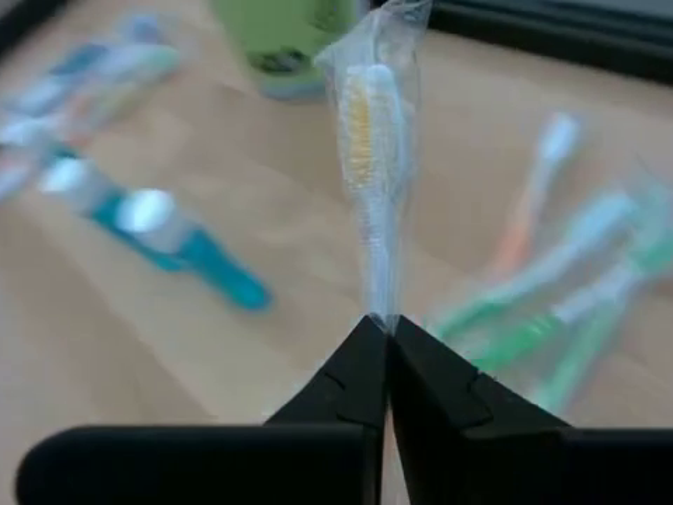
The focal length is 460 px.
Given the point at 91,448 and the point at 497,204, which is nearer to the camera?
the point at 91,448

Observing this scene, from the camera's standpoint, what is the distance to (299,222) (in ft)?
0.934

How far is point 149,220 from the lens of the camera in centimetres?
19.4

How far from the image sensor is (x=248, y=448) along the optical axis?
34 millimetres

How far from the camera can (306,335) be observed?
0.245 metres

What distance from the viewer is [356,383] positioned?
0.225ft

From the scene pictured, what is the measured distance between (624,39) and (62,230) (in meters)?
0.410

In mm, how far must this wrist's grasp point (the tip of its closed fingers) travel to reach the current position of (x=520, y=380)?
122

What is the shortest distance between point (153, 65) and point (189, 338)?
0.283 meters

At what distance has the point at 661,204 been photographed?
0.218m

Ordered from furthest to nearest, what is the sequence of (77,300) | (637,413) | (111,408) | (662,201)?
(77,300) > (111,408) > (662,201) > (637,413)

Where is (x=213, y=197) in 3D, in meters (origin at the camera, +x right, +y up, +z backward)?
(-0.087, 0.039, -0.320)

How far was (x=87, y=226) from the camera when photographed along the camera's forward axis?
0.349 m

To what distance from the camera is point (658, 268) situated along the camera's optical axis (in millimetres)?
204

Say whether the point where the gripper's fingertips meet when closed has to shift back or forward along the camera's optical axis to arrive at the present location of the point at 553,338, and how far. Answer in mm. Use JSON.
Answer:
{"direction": "forward", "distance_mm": 95}

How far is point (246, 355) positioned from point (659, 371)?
196 mm

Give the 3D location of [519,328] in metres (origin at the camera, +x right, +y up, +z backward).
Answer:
(0.086, -0.036, -0.211)

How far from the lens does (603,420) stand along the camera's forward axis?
0.183 meters

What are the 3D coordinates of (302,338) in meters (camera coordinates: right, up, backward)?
(-0.019, -0.047, -0.245)

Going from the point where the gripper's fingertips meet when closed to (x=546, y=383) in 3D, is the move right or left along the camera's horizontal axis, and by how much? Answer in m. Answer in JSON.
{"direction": "right", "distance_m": 0.081}

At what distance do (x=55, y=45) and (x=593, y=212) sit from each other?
0.595 metres

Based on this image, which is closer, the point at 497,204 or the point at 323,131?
the point at 497,204

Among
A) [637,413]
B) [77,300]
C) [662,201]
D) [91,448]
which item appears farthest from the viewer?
[77,300]

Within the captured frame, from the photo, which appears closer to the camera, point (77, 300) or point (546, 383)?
point (546, 383)

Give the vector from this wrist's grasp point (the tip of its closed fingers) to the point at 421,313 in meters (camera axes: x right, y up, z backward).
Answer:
(0.032, -0.012, -0.122)

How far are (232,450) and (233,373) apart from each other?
0.739ft

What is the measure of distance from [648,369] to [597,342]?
0.068 ft
